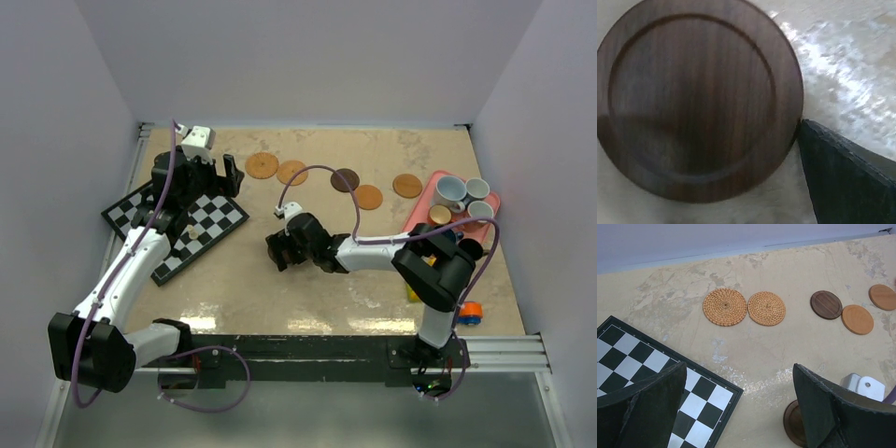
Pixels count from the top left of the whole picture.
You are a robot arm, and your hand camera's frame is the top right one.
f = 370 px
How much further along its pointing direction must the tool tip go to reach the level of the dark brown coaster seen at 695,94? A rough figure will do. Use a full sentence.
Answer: The gripper's remaining advance to be level with the dark brown coaster seen at 695,94 is 13 mm.
